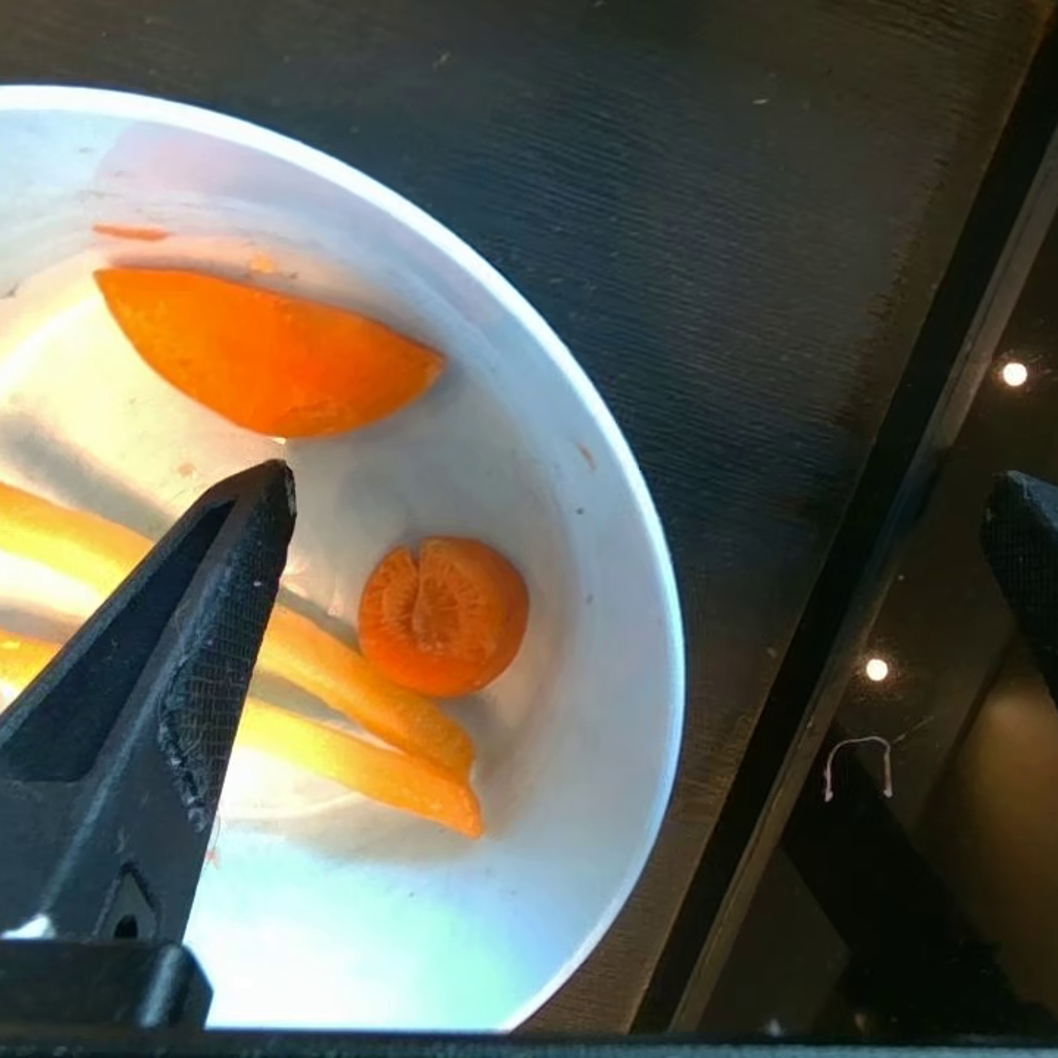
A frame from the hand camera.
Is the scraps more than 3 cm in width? no
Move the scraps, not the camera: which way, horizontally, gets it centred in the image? right
